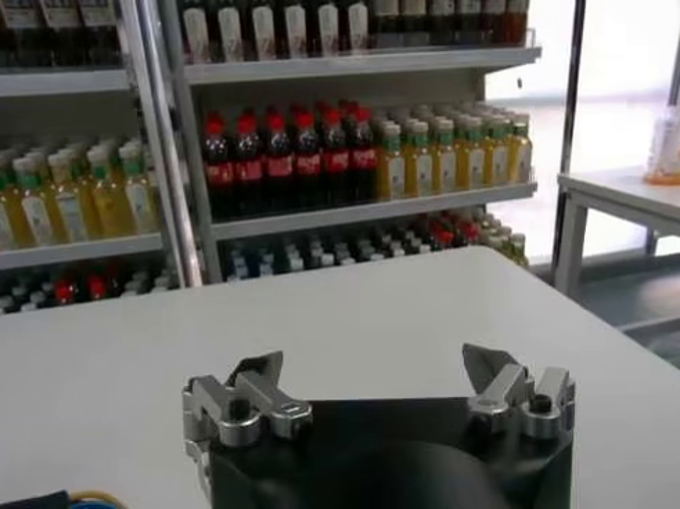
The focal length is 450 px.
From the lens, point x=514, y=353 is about 42.2 centimetres away.
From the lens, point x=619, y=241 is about 224.7 centimetres away.
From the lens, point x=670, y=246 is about 229.2 centimetres away.
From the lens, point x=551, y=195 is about 191.9 centimetres away.
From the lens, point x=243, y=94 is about 135.3 centimetres away.
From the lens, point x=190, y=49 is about 103.9 centimetres away.
